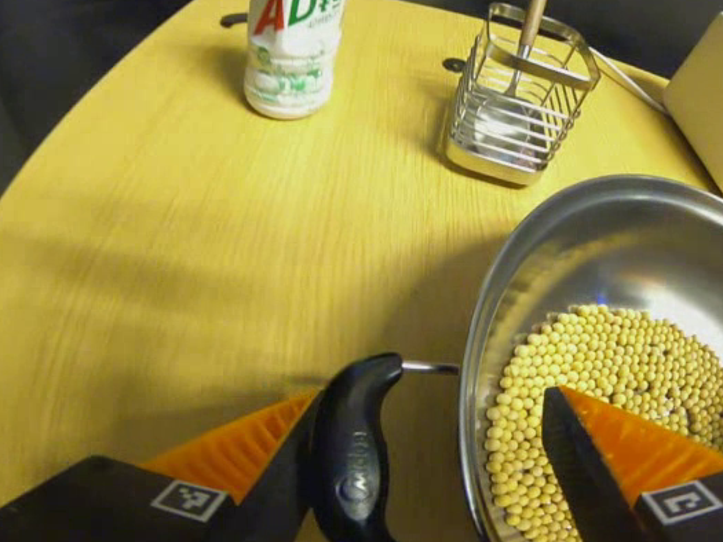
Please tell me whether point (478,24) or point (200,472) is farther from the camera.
point (478,24)
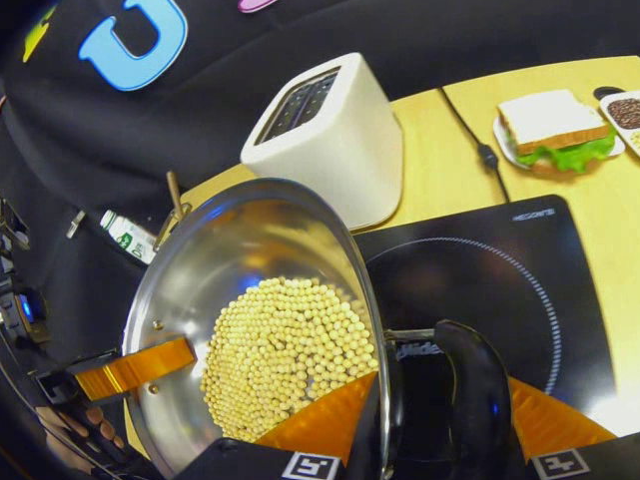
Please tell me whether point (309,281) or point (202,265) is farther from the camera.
point (202,265)
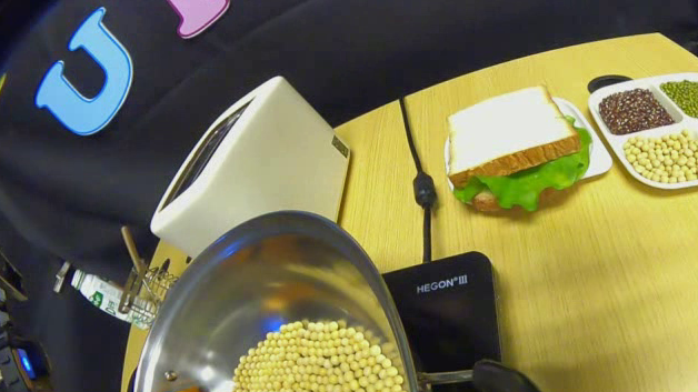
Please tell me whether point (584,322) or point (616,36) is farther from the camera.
point (616,36)
